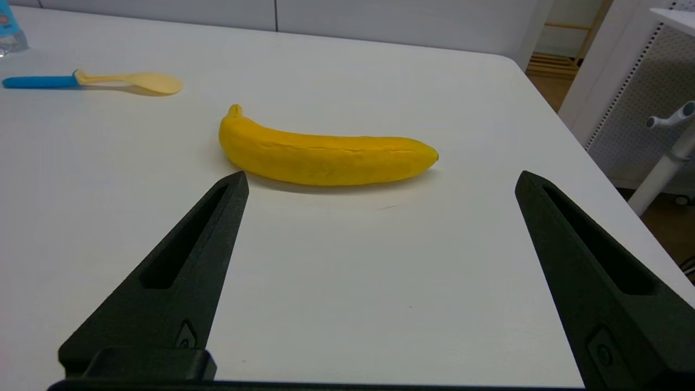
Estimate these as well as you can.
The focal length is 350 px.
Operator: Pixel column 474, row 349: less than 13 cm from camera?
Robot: no
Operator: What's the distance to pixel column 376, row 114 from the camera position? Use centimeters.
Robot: 41.7
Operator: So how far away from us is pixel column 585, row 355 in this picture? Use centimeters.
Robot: 8.9
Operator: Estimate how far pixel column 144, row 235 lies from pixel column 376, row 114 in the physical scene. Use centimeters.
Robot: 27.3
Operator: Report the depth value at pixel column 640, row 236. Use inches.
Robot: 12.4
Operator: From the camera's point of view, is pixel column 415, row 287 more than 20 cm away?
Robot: yes
